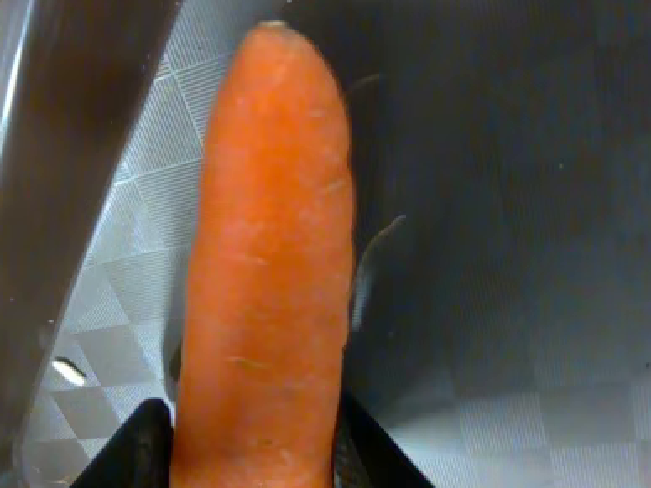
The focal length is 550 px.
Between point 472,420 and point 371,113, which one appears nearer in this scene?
point 371,113

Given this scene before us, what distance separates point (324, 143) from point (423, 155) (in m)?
0.014

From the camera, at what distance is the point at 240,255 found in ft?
0.225

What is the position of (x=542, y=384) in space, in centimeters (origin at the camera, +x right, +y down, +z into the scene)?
(3.3, 2.1, 8.9)

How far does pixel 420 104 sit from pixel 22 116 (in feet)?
0.180

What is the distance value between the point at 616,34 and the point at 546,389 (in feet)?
0.169

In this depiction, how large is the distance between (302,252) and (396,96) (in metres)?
0.023

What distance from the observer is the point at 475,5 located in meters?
0.065

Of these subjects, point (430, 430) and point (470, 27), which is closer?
point (470, 27)

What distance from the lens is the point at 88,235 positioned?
85 millimetres

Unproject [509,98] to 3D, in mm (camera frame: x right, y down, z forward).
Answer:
(22, -18, 70)

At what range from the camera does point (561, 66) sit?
68mm

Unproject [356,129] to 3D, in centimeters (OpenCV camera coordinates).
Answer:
(0.4, -1.5, 7.4)

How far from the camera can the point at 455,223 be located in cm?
7.8

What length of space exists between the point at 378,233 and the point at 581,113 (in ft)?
0.096

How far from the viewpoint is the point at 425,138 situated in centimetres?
7.3

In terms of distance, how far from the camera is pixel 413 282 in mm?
83

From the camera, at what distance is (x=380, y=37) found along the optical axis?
0.223ft

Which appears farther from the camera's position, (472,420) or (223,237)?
(472,420)

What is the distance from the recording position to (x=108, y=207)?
82 millimetres
